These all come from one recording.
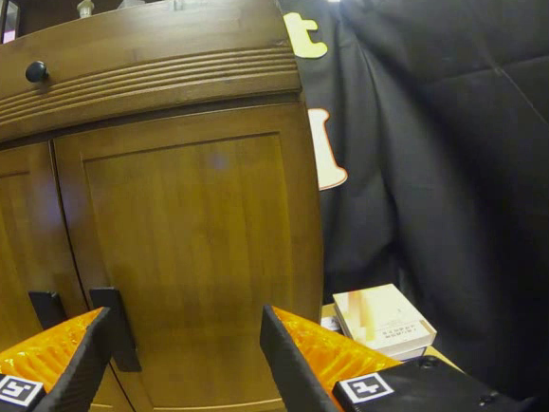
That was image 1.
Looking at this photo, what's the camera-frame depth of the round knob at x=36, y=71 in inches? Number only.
8.3
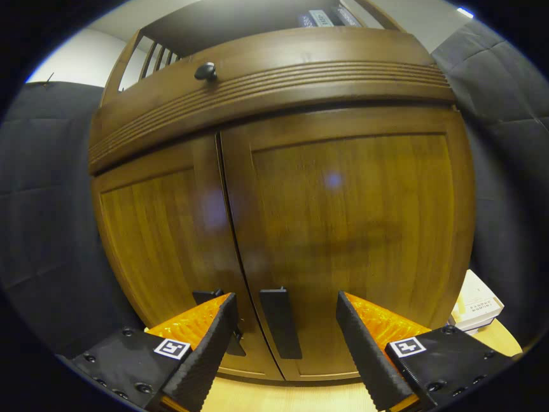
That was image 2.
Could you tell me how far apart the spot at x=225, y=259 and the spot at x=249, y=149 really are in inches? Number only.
5.2
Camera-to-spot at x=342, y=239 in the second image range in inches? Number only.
7.1
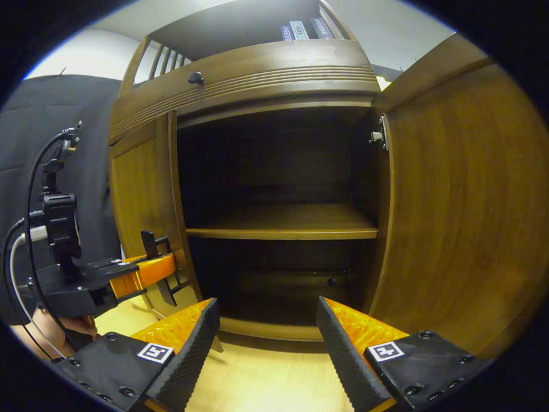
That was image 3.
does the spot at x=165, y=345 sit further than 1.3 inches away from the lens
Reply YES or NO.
YES
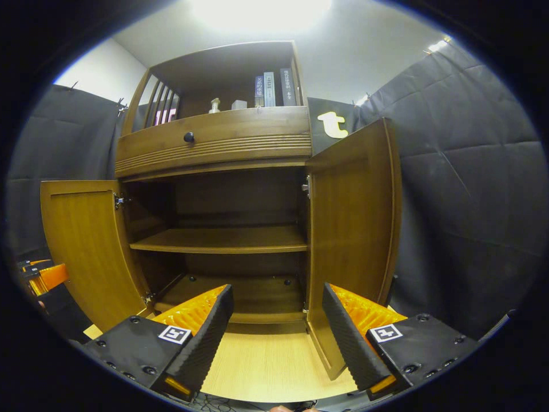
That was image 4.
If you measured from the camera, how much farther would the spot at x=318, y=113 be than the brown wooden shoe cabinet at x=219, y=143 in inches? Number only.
34.7
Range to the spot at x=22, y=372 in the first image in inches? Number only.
2.5
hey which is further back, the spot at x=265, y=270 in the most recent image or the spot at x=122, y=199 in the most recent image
spot at x=265, y=270 in the most recent image
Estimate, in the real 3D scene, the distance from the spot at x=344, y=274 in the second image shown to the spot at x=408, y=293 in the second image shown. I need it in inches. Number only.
3.6
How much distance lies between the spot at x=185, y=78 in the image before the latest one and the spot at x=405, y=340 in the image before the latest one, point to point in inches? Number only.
14.9
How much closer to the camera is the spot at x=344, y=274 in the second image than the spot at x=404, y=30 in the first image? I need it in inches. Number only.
22.9
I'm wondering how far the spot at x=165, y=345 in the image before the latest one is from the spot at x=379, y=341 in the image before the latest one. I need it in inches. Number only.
4.3
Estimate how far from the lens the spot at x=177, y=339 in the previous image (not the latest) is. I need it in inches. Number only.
2.8
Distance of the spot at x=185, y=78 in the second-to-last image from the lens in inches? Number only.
8.4
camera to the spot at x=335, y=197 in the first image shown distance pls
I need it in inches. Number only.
40.0
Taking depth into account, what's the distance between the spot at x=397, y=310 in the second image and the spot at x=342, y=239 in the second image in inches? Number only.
5.5
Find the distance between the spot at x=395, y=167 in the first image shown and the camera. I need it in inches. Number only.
38.5
